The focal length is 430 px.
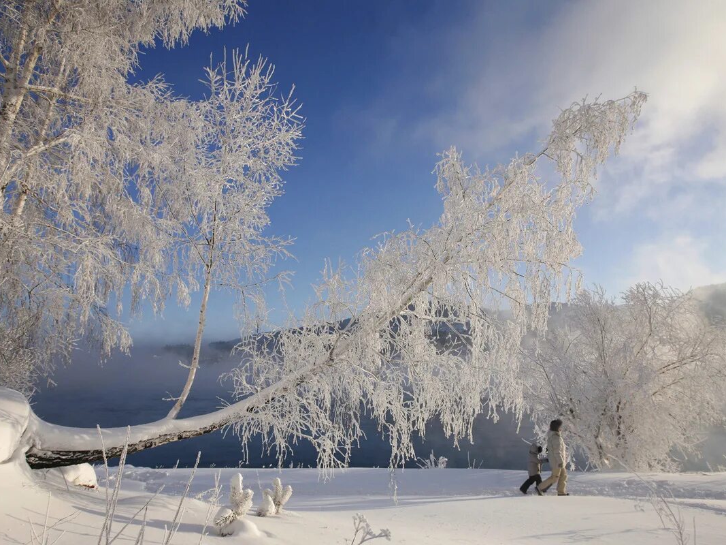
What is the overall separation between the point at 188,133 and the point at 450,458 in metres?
46.2

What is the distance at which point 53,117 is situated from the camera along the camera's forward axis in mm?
5482

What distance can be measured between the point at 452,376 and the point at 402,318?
0.89 metres

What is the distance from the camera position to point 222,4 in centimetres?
631

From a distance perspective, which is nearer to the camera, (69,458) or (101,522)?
(101,522)

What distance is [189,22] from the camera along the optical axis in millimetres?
6042

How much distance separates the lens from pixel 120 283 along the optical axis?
17.5 ft

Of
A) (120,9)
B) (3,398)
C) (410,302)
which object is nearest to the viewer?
(3,398)

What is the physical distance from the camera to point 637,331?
43.7 feet

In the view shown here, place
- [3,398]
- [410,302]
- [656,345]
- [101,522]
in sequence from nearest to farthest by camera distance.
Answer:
[101,522] < [3,398] < [410,302] < [656,345]

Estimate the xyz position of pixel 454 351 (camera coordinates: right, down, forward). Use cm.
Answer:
(112, 97, 524)

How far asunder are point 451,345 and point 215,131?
13.4 ft

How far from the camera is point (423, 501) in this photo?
7694 mm

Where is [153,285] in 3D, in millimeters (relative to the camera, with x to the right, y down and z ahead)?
(-2654, 170, 5386)

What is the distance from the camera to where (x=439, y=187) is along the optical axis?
493 cm

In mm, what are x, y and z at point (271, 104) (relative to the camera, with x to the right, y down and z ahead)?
(-1195, -2178, 5551)

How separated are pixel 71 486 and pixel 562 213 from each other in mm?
5923

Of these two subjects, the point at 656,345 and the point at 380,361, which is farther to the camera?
the point at 656,345

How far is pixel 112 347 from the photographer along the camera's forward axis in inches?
222

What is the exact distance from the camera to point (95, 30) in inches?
206

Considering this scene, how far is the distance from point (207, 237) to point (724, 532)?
696cm

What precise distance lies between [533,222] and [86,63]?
567cm

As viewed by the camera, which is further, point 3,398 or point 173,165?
point 173,165
